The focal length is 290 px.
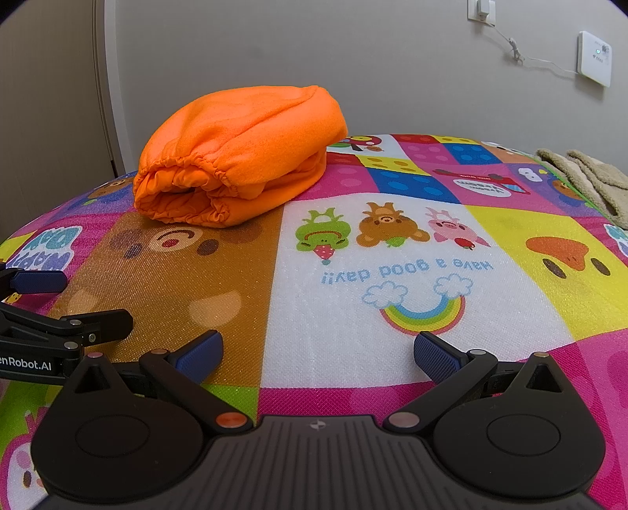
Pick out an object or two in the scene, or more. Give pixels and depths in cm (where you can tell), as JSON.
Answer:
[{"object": "beige cloth", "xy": [589, 181]}, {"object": "mat", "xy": [392, 274], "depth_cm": 18.5}]

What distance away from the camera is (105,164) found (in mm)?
1005

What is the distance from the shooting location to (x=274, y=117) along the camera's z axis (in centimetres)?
22.1

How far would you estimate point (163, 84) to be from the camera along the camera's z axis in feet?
2.927

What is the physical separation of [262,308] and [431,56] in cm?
84.9

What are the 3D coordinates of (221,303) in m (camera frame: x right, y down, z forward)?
(-0.059, 0.022, 0.168)

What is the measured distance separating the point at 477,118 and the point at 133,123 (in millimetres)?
1380

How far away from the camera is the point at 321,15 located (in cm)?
64.2

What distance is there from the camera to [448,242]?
0.215m

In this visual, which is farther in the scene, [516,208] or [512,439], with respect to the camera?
[516,208]

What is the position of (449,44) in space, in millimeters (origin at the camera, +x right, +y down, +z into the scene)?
(360, -623, 593)

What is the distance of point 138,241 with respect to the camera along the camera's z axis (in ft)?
0.742

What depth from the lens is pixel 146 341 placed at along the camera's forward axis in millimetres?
144

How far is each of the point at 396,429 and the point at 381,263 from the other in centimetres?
14.7

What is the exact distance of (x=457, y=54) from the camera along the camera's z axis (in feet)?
1.980

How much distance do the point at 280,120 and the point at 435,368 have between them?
21.4cm

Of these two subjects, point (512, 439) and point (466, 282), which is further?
point (466, 282)

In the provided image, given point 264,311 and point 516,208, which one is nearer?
point 264,311
